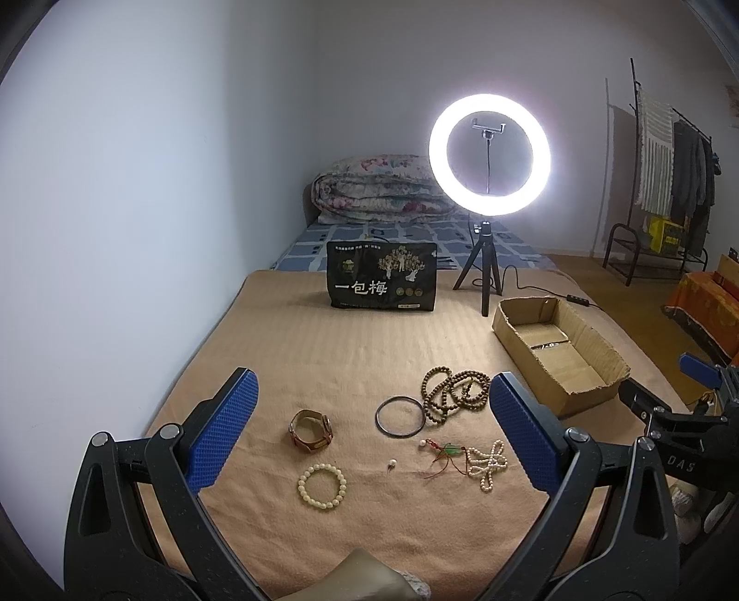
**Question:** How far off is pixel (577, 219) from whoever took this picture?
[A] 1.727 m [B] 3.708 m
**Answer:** A

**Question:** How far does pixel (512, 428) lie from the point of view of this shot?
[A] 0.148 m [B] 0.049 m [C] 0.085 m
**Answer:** C

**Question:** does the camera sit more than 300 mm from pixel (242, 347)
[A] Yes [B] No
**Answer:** A

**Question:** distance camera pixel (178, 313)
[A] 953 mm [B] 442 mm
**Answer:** B

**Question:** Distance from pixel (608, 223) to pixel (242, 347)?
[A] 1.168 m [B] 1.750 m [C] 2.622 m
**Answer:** C

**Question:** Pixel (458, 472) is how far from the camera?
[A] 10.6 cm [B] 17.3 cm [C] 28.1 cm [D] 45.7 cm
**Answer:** C

